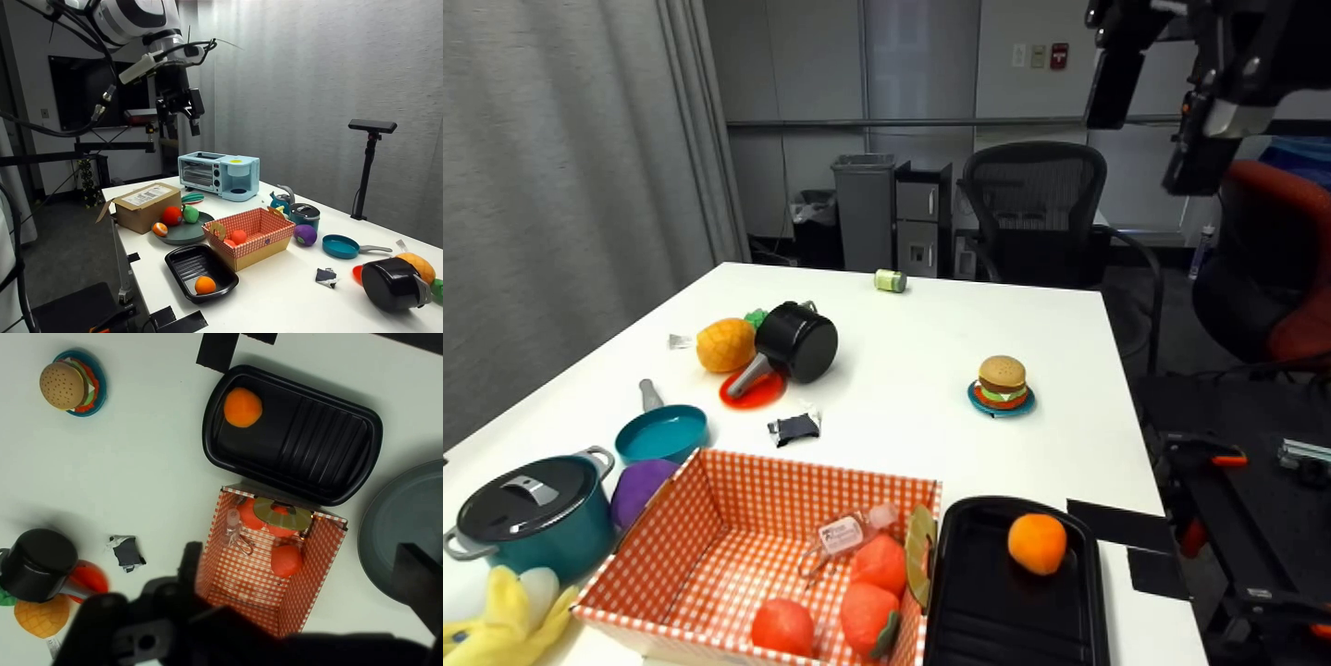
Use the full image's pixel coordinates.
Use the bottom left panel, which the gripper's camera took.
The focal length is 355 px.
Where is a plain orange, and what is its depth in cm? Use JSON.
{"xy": [242, 407], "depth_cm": 50.0}
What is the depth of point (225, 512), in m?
0.538
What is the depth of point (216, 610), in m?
0.097
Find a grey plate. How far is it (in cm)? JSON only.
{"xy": [401, 512], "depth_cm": 55.3}
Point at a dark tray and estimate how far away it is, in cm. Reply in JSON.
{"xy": [319, 444], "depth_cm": 53.5}
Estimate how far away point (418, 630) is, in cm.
63.5
